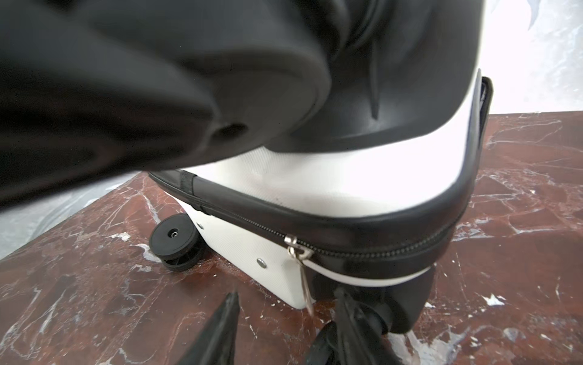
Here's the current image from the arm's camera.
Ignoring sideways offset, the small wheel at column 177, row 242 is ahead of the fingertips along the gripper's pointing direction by 0.14m.
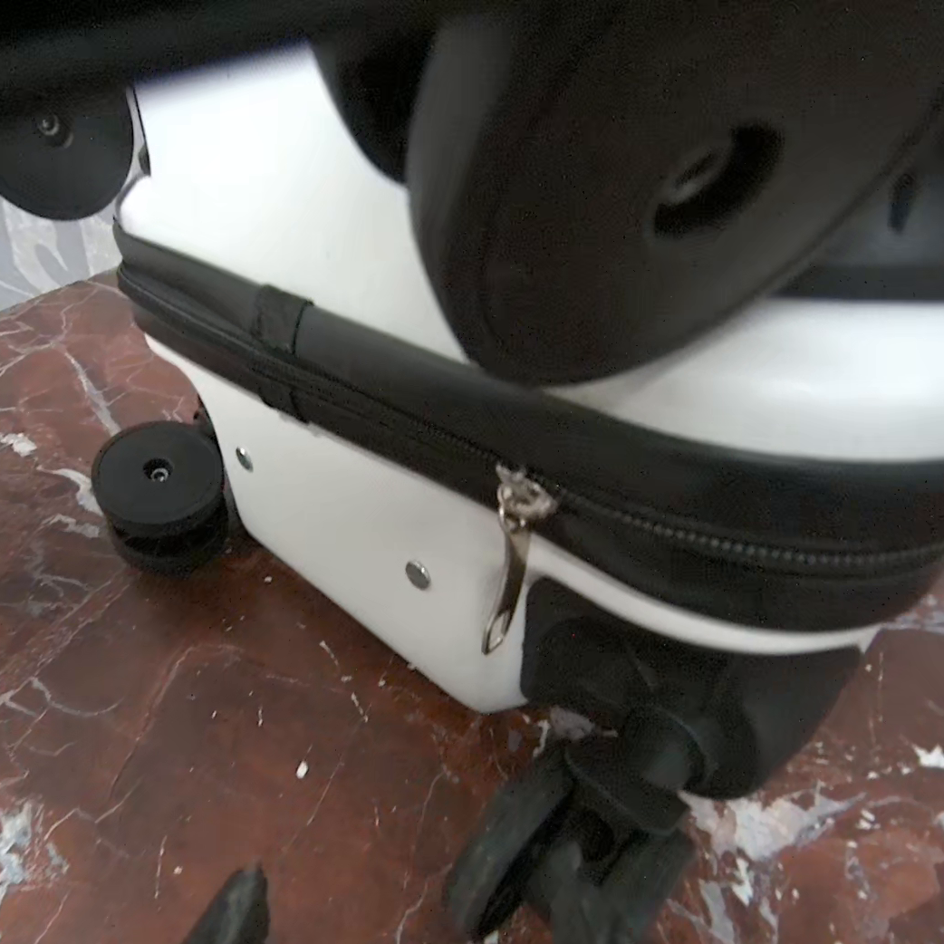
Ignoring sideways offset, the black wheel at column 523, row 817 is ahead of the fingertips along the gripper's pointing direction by 0.05m.
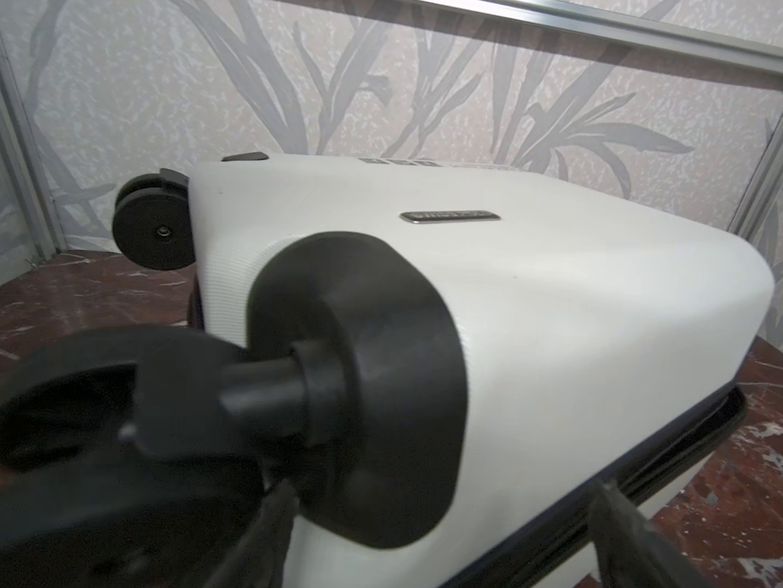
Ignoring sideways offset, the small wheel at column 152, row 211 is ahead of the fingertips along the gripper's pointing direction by 0.19m.
